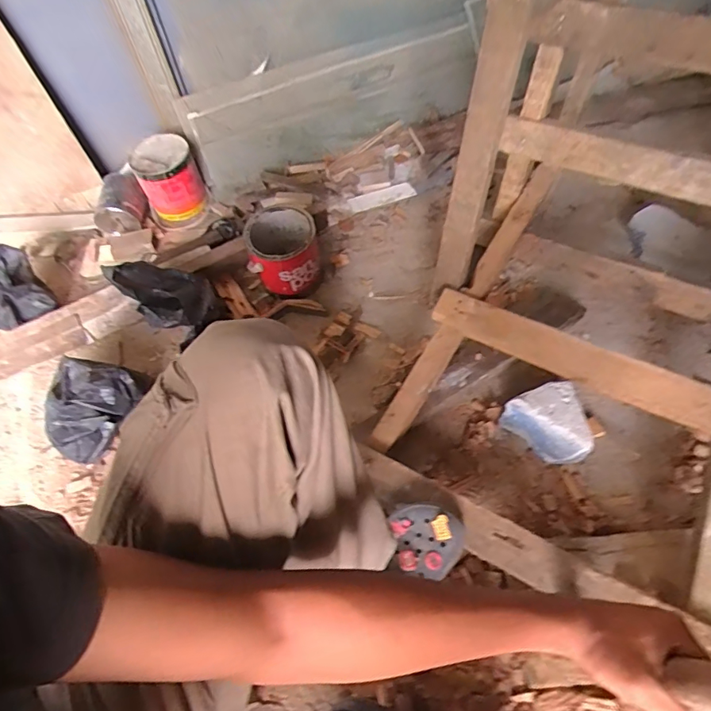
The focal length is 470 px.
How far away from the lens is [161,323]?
901 mm

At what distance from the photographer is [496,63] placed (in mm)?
598

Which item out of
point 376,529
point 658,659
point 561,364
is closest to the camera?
point 658,659

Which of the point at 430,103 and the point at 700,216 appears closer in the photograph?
the point at 700,216

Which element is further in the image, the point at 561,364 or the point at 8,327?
the point at 8,327

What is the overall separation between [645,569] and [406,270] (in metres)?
0.738

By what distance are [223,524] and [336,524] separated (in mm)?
134

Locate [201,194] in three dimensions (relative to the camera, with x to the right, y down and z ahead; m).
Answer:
(-0.405, -0.421, 1.222)

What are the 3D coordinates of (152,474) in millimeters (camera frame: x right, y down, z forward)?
(-142, 83, 327)

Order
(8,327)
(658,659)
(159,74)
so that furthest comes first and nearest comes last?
(159,74)
(8,327)
(658,659)

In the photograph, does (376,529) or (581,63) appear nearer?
(376,529)

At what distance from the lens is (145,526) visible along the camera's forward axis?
332 millimetres

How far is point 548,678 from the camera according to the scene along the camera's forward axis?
2.099ft

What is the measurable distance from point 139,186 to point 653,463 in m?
1.297

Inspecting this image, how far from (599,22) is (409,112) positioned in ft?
2.451

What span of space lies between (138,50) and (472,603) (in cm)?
139.6

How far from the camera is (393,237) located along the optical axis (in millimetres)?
1177

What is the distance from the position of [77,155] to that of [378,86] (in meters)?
0.838

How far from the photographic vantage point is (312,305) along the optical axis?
1045 millimetres

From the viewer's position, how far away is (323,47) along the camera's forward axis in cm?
138.6

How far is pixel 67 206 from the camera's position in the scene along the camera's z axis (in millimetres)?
1225

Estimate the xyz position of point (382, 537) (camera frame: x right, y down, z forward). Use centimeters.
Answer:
(3.0, 20.8, 53.3)

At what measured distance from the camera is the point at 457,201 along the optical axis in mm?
743
